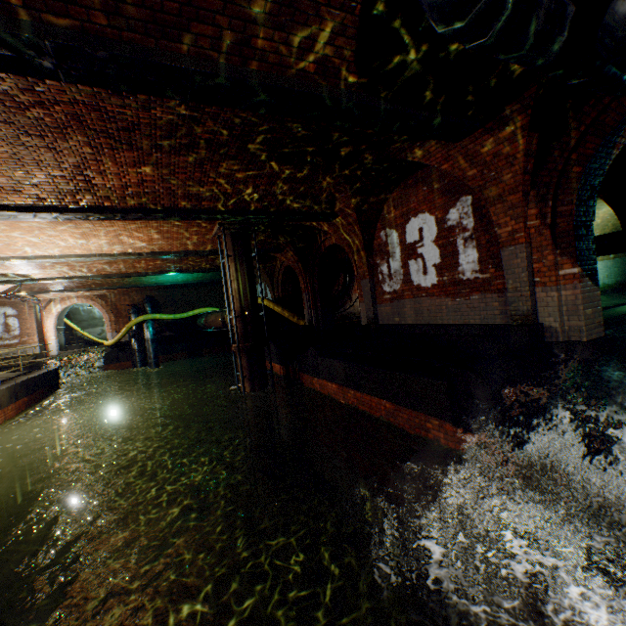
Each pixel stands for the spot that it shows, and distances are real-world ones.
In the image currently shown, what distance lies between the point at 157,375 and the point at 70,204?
1606cm

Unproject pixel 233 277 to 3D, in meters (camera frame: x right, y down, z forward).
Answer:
(-2.83, -1.27, 11.10)

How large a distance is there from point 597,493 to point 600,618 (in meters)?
1.64

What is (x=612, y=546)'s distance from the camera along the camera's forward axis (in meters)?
3.68

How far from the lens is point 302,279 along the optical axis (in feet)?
49.5

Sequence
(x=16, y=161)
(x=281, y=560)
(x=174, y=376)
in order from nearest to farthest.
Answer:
(x=16, y=161)
(x=281, y=560)
(x=174, y=376)

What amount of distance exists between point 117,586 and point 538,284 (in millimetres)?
12720

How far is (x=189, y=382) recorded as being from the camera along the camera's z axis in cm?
2428

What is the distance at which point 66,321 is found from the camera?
98.9 ft

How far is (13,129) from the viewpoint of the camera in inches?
186

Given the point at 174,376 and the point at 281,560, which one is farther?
the point at 174,376

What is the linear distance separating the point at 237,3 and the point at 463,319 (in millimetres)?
7031

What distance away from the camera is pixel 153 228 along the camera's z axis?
33.9ft

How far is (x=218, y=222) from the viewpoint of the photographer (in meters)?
10.5

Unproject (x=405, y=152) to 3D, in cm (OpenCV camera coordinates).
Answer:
(195, -340, 661)

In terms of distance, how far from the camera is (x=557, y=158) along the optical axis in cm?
535

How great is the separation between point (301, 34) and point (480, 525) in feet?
24.0

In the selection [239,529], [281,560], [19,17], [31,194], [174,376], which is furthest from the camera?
[174,376]

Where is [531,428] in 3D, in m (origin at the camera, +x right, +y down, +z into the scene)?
(2.85, 1.51, 4.08)

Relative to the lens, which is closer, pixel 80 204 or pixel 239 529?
pixel 80 204

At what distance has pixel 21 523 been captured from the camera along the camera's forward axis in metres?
10.6

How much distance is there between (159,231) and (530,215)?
1054cm

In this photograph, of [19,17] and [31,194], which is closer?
[19,17]
